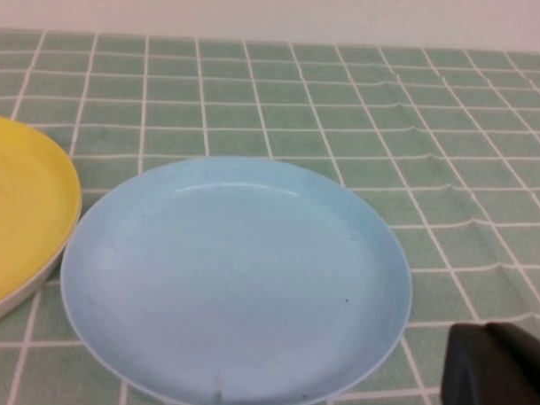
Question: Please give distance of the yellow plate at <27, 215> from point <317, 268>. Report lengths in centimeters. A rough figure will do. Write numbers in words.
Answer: seventeen centimetres

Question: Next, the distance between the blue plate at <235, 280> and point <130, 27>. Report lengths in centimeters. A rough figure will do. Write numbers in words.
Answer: thirty centimetres

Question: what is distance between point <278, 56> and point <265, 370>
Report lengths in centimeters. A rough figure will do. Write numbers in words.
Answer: thirty-three centimetres

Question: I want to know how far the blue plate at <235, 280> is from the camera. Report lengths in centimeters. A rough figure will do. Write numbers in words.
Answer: thirty centimetres

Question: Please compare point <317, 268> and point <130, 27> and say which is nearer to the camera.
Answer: point <317, 268>

